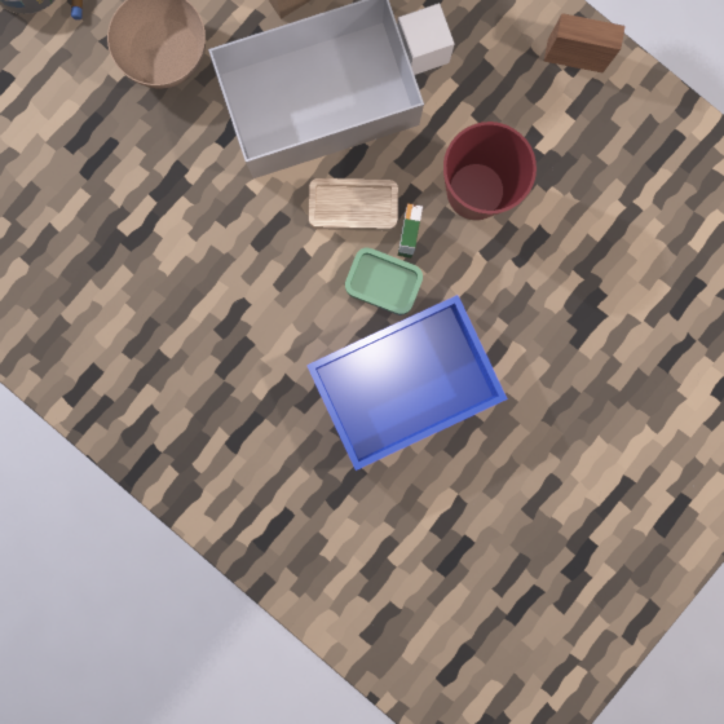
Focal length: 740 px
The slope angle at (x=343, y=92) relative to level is 0 deg.
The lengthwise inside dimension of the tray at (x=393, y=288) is 63 mm.
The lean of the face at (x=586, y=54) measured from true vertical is 0 deg.
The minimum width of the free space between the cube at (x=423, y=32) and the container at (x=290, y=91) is 6 mm.
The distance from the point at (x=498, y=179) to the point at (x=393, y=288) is 161 mm.
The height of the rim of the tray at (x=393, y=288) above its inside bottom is 9 mm.
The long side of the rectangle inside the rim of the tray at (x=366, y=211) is 79 mm.
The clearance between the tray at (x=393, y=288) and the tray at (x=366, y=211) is 21 mm.
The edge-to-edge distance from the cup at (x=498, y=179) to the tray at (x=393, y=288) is 70 mm.
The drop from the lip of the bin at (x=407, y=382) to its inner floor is 35 mm.
